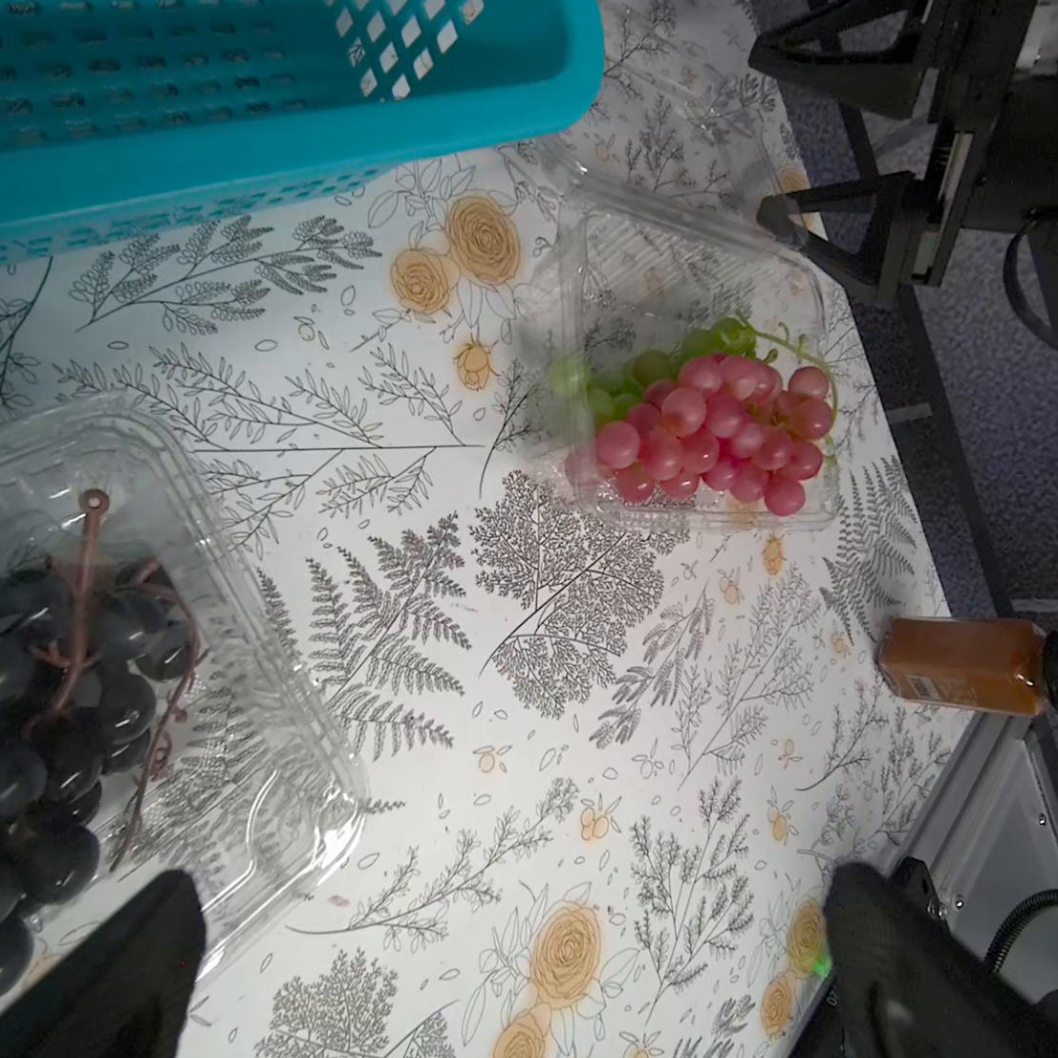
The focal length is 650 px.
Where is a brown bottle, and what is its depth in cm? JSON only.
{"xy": [969, 668], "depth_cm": 39.6}
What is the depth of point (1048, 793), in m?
0.570
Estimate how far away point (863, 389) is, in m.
0.461
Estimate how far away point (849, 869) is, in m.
0.090
